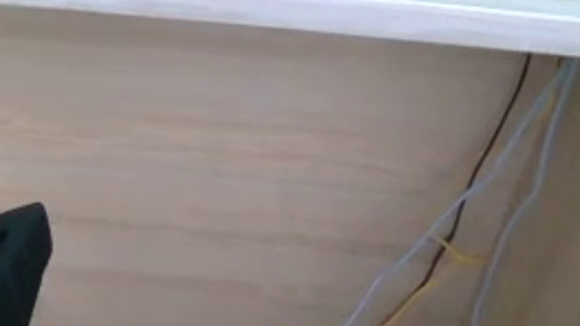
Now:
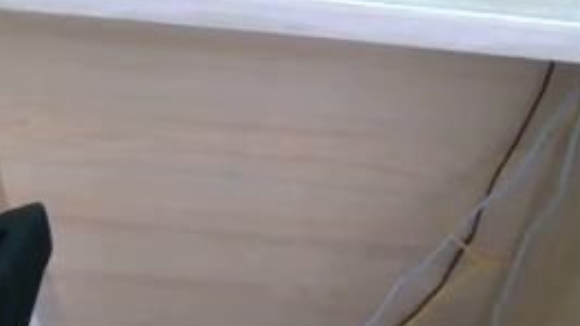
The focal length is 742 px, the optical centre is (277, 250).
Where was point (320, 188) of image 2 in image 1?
[301, 185]
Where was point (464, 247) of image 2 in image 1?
[445, 244]
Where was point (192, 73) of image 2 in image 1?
[171, 71]
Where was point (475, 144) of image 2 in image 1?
[453, 141]
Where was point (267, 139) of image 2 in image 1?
[247, 137]
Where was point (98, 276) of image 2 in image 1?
[82, 274]
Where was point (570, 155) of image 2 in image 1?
[546, 151]
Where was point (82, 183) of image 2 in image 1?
[65, 181]
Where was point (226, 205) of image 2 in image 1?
[207, 203]
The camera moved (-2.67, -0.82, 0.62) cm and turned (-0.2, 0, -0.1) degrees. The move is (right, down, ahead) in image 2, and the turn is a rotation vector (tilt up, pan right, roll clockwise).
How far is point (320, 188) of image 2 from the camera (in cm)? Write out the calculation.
In image 1: (301, 185)
Lens distortion: small
Corrected for the turn = (301, 185) rotated by (0.2, 0, 0.1) degrees = (301, 182)
Disparity in x = 301 - 320 = -19 px
Pixels from centre = 301 - 277 = 24 px
Depth = (focal length * move right - pixels from centre * move ahead) / disparity = (742 * (-2.67) - 24 * 0.62) / (-19) = (-1981.14 - 14.88) / (-19) = -1996.02 / (-19) = 105.1 cm
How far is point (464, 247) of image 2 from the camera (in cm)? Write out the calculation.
In image 1: (445, 244)
Lens distortion: small
Corrected for the turn = (445, 244) rotated by (0.2, 0, 0.1) degrees = (445, 242)
Disparity in x = 445 - 464 = -19 px
Pixels from centre = 445 - 277 = 168 px
Depth = (focal length * move right - pixels from centre * move ahead) / disparity = (742 * (-2.67) - 168 * 0.62) / (-19) = (-1981.14 - 104.16) / (-19) = -2085.3 / (-19) = 109.8 cm
